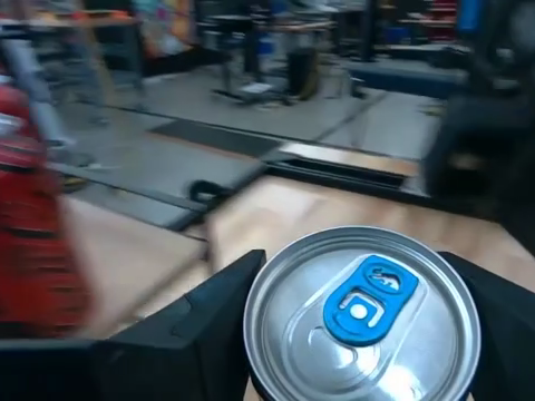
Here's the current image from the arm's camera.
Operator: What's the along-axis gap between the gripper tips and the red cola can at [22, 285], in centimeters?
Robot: 5.2 centimeters ahead.
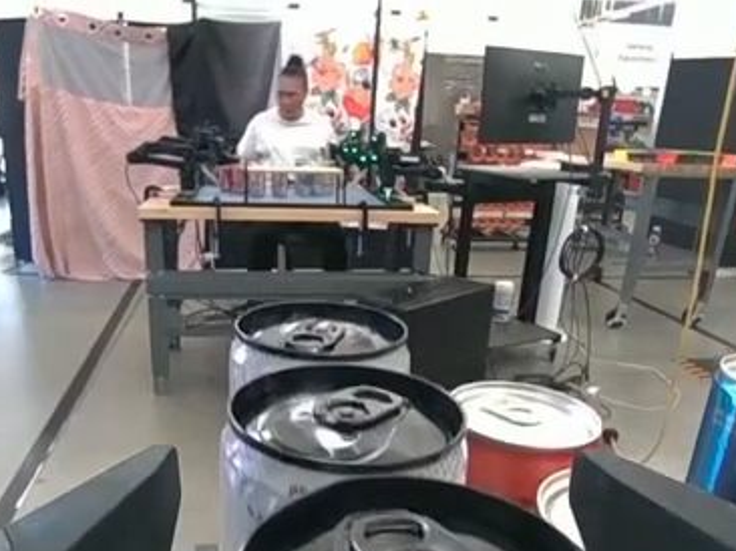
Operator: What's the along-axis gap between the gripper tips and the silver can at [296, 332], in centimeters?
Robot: 9.3 centimeters ahead.
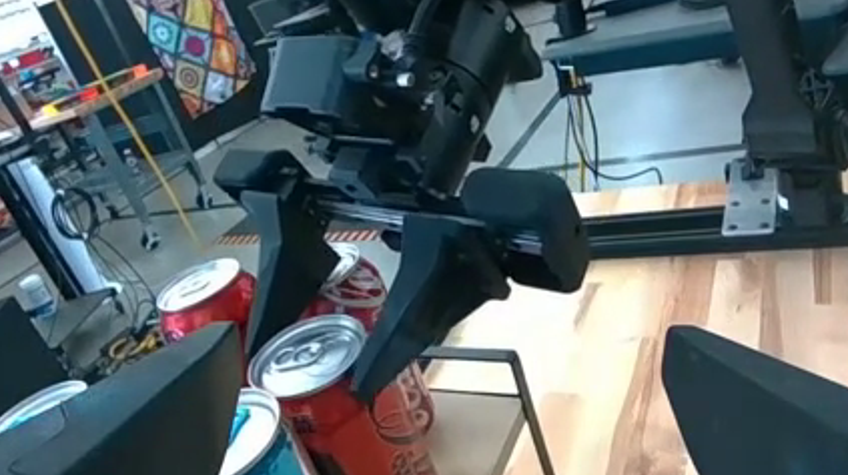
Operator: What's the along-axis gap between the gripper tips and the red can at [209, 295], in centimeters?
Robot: 24.8 centimeters ahead.
